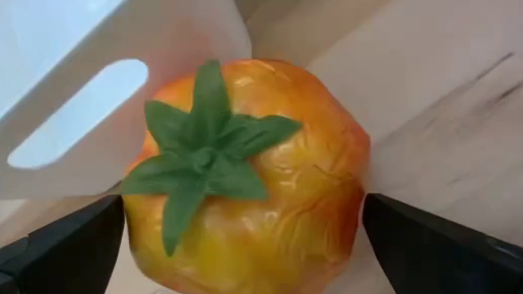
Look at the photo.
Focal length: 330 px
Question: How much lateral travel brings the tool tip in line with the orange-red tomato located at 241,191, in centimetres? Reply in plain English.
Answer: Taken left-right from the claw, the orange-red tomato located at 241,191 is located 0.4 centimetres to the left.

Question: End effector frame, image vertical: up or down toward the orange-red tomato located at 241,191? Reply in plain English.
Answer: To face the orange-red tomato located at 241,191 head-on, the arm should shift in its camera frame up.

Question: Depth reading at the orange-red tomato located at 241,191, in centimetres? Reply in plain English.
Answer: The distance from the camera to the orange-red tomato located at 241,191 is 7.7 centimetres.

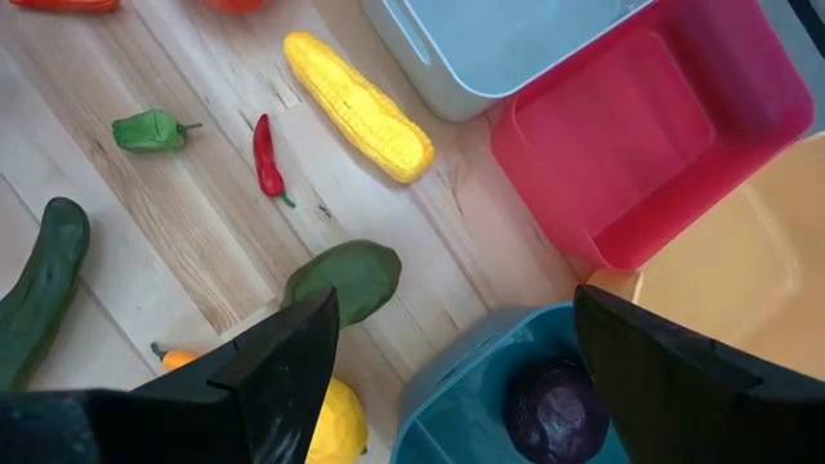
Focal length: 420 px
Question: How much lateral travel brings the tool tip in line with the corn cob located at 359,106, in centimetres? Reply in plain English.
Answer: Taken left-right from the claw, the corn cob located at 359,106 is located 4.7 centimetres to the left.

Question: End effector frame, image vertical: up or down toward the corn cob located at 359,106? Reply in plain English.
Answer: To face the corn cob located at 359,106 head-on, the arm should shift in its camera frame up.

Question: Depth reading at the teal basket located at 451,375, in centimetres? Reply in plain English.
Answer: The distance from the camera to the teal basket located at 451,375 is 22.7 centimetres.

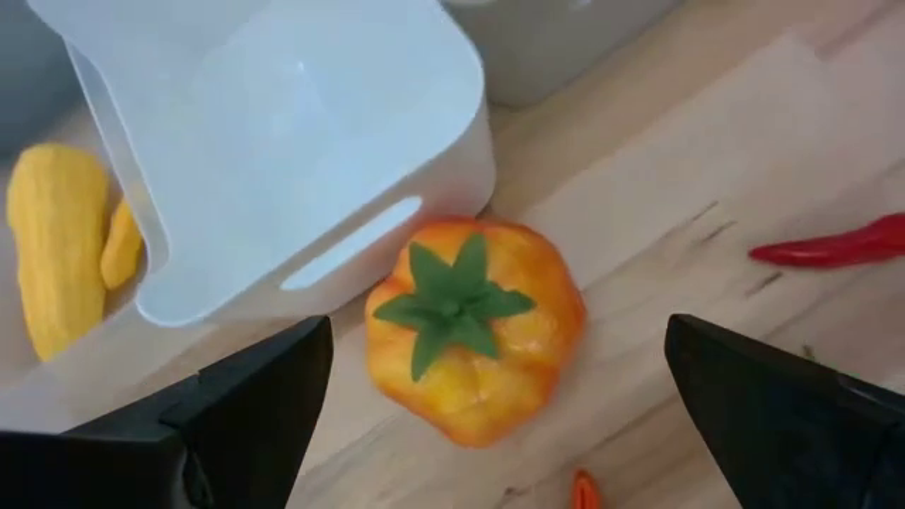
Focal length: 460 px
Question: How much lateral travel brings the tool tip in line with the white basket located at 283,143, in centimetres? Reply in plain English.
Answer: Taken left-right from the claw, the white basket located at 283,143 is located 10.4 centimetres to the left.

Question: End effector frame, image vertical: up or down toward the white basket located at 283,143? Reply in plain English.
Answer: To face the white basket located at 283,143 head-on, the arm should shift in its camera frame up.

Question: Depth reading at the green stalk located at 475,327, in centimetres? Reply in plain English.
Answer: The distance from the camera to the green stalk located at 475,327 is 14.0 centimetres.

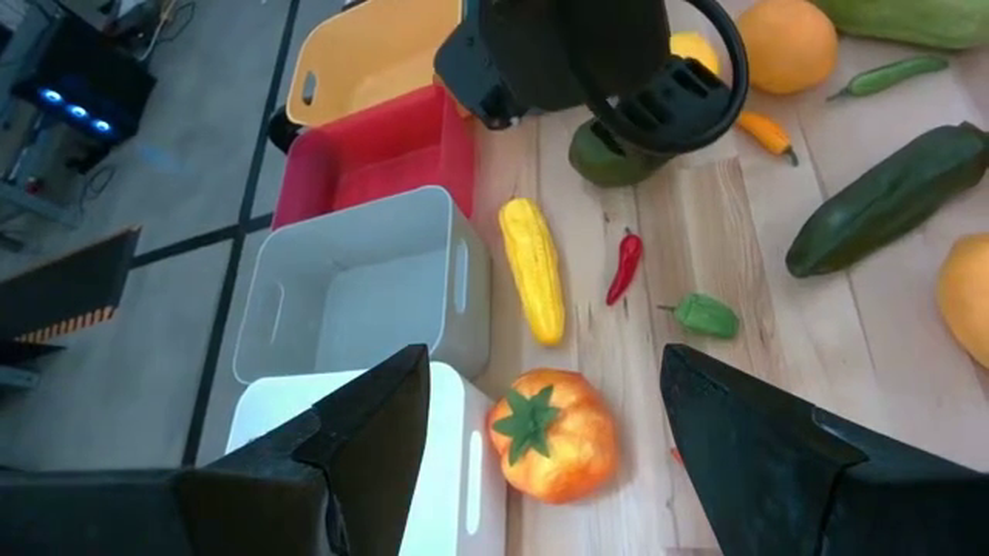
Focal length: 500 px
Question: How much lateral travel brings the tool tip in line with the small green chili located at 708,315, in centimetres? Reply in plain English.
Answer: Taken left-right from the claw, the small green chili located at 708,315 is located 12.1 centimetres to the right.

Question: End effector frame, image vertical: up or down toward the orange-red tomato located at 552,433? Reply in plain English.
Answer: To face the orange-red tomato located at 552,433 head-on, the arm should shift in its camera frame down.

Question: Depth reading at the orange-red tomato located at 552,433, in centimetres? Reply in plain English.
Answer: The distance from the camera to the orange-red tomato located at 552,433 is 28.6 centimetres.

